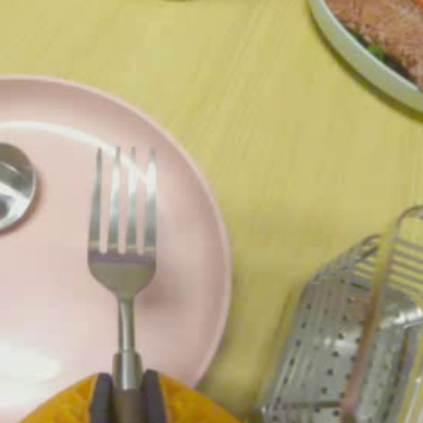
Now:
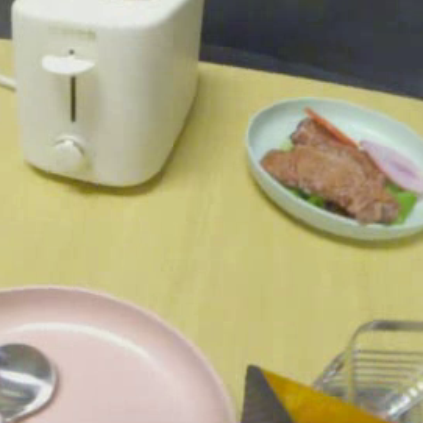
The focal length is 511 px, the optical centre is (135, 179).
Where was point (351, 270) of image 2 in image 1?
[396, 140]
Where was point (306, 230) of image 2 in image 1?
[357, 80]
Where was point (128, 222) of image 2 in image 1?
[160, 26]
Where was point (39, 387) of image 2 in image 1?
[14, 200]
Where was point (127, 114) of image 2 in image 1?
out of view
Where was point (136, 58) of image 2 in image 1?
out of view
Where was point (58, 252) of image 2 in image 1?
[73, 51]
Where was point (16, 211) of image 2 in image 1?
[36, 4]
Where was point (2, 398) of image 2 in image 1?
out of view
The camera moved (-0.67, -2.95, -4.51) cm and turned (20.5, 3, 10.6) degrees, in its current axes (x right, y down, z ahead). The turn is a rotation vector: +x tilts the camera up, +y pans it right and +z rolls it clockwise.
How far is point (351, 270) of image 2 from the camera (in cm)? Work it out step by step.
Same point in image 1: (396, 140)
Lens distortion: too large to triangulate
Depth by eye ~ 36.5 cm
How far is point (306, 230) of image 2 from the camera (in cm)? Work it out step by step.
Same point in image 1: (357, 80)
Lens distortion: too large to triangulate
Depth by eye ~ 40.2 cm
